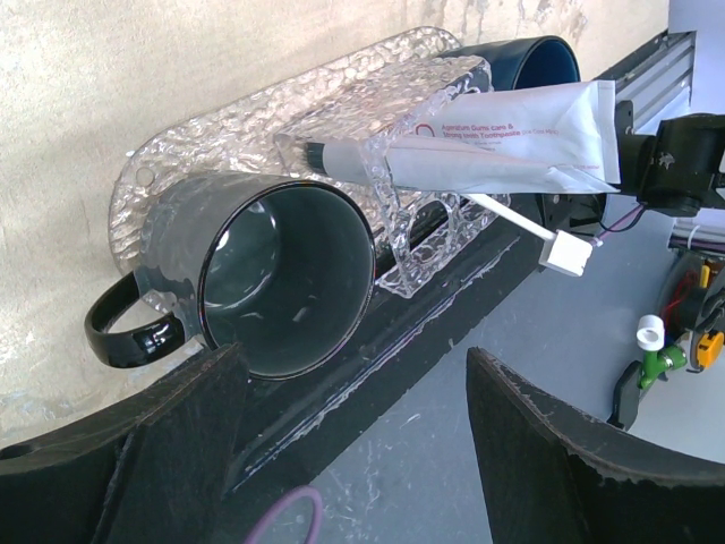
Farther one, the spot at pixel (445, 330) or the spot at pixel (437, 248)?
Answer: the spot at pixel (445, 330)
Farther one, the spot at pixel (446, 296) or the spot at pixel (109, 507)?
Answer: the spot at pixel (446, 296)
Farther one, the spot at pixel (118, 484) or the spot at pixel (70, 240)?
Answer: the spot at pixel (70, 240)
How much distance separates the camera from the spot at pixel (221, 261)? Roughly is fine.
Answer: roughly 28 centimetres
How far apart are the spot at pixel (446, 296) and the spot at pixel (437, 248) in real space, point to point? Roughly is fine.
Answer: roughly 15 centimetres
